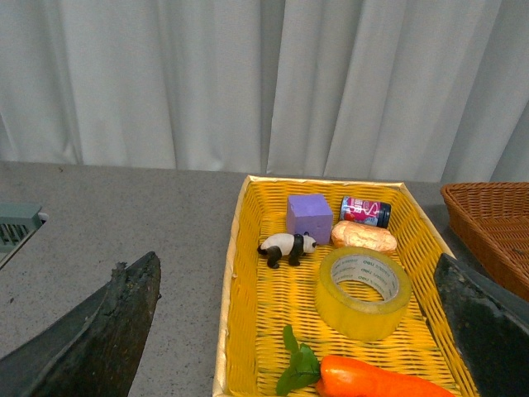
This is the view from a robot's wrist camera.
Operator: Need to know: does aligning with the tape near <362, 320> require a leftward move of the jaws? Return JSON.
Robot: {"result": false}
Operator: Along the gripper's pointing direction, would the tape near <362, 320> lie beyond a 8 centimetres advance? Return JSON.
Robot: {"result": true}
